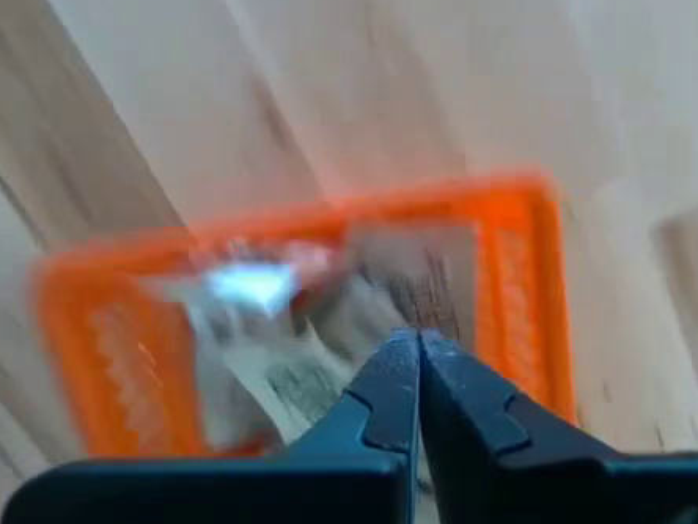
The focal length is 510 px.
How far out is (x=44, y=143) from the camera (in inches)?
6.16

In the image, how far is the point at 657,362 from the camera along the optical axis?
18.0 centimetres

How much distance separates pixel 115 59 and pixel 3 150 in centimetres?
4.4

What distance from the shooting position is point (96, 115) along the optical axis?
0.155 metres

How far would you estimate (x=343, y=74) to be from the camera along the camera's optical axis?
0.153m

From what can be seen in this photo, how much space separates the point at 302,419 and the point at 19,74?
13.0 cm

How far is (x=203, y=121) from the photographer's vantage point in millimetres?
156

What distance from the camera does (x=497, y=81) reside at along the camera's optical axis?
15.4 cm

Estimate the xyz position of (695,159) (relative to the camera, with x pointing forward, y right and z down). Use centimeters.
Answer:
(16.2, 11.4, -3.4)

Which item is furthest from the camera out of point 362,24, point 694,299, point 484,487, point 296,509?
point 694,299

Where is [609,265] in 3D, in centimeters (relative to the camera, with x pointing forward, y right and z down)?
(17.0, 8.9, 0.1)

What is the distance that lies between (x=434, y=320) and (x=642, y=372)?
3.48 inches

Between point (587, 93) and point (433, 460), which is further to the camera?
point (587, 93)

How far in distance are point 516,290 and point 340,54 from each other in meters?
0.089

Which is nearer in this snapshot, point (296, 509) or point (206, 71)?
point (296, 509)

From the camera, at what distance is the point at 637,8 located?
15.0 centimetres

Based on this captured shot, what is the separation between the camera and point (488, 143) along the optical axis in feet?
0.521

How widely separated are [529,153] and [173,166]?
0.111 meters

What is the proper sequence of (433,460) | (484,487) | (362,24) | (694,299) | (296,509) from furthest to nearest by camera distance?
(694,299) → (362,24) → (433,460) → (484,487) → (296,509)

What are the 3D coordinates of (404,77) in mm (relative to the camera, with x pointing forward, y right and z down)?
(153, 17, -56)

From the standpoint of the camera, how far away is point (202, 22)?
0.487ft

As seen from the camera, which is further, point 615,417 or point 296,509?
point 615,417
